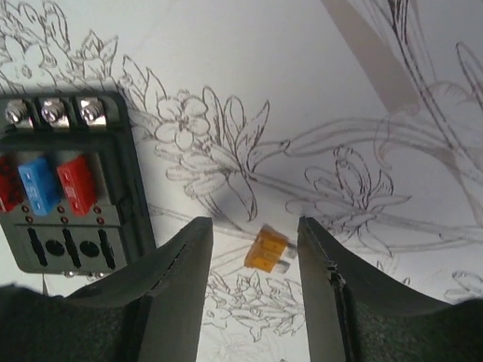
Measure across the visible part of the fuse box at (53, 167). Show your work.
Real size ~ 7.2 cm
Edges: (43, 94), (69, 273)
Apparent size = sqrt((69 - 43)**2 + (273 - 94)**2) = 181 px
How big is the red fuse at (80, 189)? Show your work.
Real size ~ 1.9 cm
Edges: (70, 161), (88, 211)
Apparent size = sqrt((88 - 70)**2 + (211 - 161)**2) = 53 px
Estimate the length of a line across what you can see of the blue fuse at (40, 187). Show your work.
Real size ~ 1.9 cm
Edges: (32, 162), (49, 212)
Apparent size = sqrt((49 - 32)**2 + (212 - 162)**2) = 53 px
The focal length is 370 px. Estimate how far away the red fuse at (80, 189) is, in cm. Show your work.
Depth = focal length * real size / apparent size = 370 * 1.9 / 53 = 13.3 cm
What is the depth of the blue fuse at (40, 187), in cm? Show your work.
Depth = focal length * real size / apparent size = 370 * 1.9 / 53 = 13.3 cm
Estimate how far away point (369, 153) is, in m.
0.135
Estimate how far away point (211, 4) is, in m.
0.119
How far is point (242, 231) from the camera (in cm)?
15.7
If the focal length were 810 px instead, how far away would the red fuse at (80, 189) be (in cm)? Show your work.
Depth = focal length * real size / apparent size = 810 * 1.9 / 53 = 29.0 cm
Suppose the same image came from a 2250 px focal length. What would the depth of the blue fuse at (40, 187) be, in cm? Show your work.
Depth = focal length * real size / apparent size = 2250 * 1.9 / 53 = 80.7 cm
